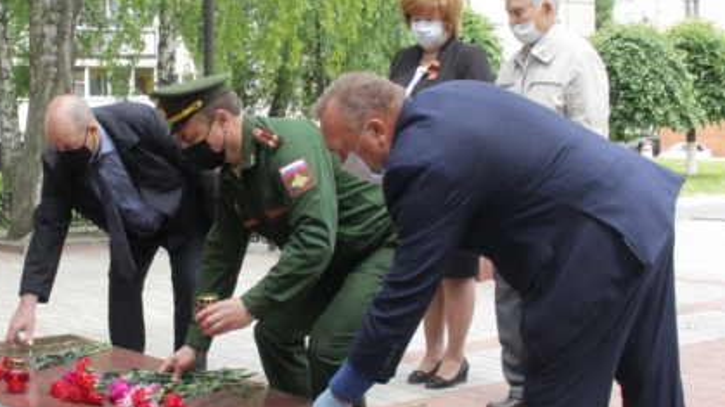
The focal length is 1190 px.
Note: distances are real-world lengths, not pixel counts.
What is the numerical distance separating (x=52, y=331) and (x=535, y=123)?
6.11 m

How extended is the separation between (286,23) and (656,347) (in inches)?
425

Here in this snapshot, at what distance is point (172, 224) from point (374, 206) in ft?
4.53

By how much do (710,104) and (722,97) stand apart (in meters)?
0.41

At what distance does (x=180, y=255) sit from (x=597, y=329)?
8.91 feet

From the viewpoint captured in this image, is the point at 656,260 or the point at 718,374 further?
the point at 718,374

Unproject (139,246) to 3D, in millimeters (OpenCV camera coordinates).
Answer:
(-1059, 205, 5616)

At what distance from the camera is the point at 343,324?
168 inches

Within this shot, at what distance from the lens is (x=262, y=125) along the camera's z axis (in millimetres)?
4298

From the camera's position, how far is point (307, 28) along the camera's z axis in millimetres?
25291

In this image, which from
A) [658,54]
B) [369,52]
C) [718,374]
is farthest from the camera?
[658,54]

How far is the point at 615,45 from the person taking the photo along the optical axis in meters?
34.3

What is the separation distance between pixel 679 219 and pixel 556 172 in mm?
17571

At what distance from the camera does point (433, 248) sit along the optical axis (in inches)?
124

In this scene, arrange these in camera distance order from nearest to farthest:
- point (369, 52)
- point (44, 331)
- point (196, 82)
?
1. point (196, 82)
2. point (44, 331)
3. point (369, 52)

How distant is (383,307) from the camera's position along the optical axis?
10.6ft

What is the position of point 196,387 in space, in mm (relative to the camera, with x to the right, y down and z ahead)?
(-605, 668, 4324)

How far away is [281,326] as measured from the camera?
457 cm

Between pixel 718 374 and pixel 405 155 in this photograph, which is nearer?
pixel 405 155

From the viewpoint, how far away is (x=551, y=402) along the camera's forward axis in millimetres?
3349

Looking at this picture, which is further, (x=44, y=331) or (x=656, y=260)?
(x=44, y=331)

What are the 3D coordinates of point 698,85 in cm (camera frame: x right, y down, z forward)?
(1028, -361, 3721)

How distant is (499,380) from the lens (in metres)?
6.68
